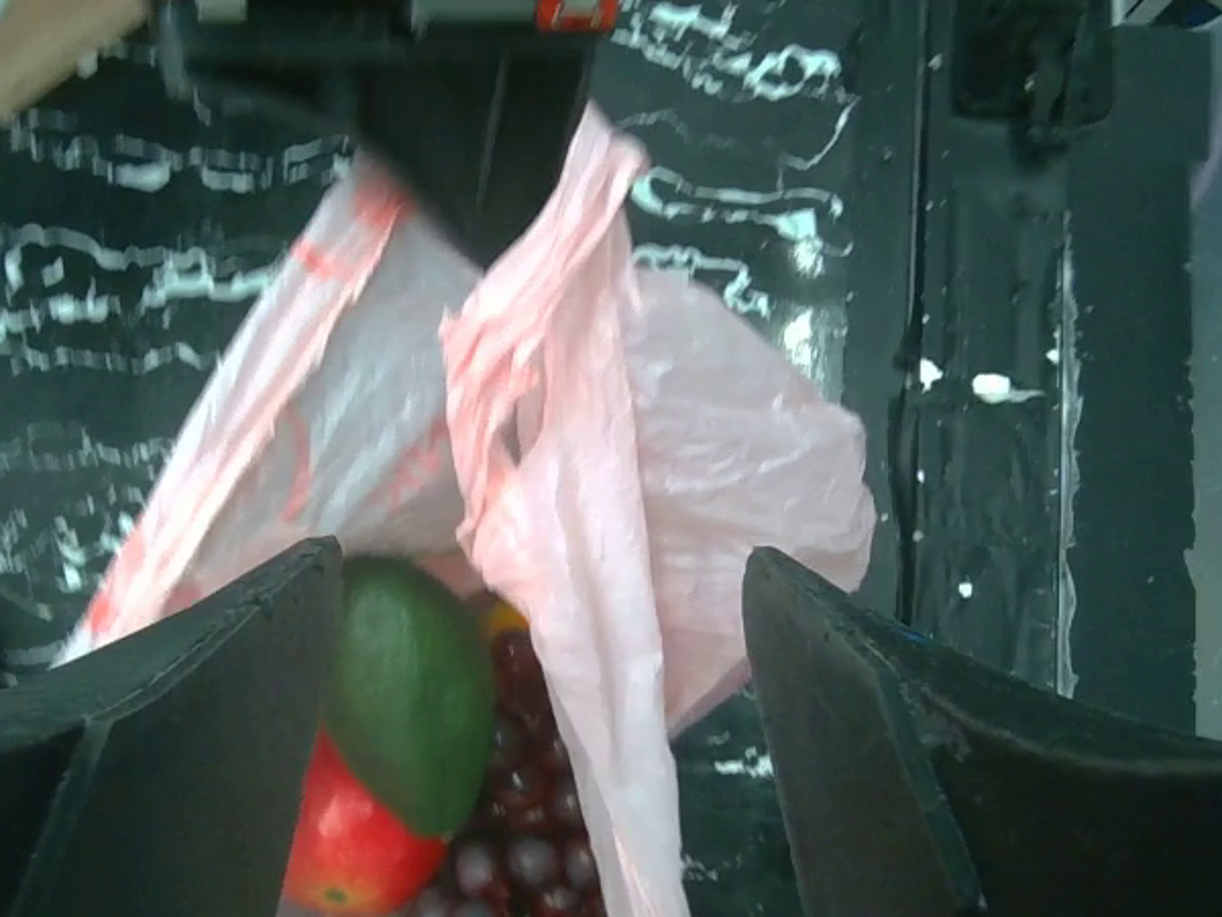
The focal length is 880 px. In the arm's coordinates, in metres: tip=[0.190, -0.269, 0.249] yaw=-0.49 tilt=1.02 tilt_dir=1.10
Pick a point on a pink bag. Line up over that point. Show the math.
Pink bag: pixel (406, 369)
Spot straight below the gripper: (550, 573)
Offset right in the picture ≈ -0.039 m
Offset up in the picture ≈ 0.055 m
Picture right, in the arm's axes = (cos(yaw), sin(yaw)) = (cos(-0.49), sin(-0.49)) = (0.882, -0.471)
Picture up, in the arm's axes = (-sin(yaw), cos(yaw)) = (0.471, 0.882)
Move = offset right × picture right + offset up × picture up = -0.039 × (0.882, -0.471) + 0.055 × (0.471, 0.882) = (-0.008, 0.067) m
Target = tip + move = (0.190, -0.269) + (-0.008, 0.067) = (0.182, -0.202) m
Distance to move = √((-0.008)² + 0.067²) = 0.067 m
Lined up already (within 0.02 m)? 0.067 ≥ 0.02, so no
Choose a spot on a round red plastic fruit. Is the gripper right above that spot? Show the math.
Round red plastic fruit: pixel (365, 860)
Spot straight below the gripper: (550, 573)
Offset right in the picture ≈ -0.060 m
Offset up in the picture ≈ -0.091 m
Picture right, in the arm's axes = (cos(yaw), sin(yaw)) = (cos(-0.49), sin(-0.49)) = (0.882, -0.471)
Picture up, in the arm's axes = (-sin(yaw), cos(yaw)) = (0.471, 0.882)
Move = offset right × picture right + offset up × picture up = -0.060 × (0.882, -0.471) + (-0.091) × (0.471, 0.882) = (-0.096, -0.052) m
Target = tip + move = (0.190, -0.269) + (-0.096, -0.052) = (0.094, -0.321) m
Distance to move = √((-0.096)² + (-0.052)²) = 0.109 m
Lined up (within 0.02 m)? 0.109 ≥ 0.02, so no
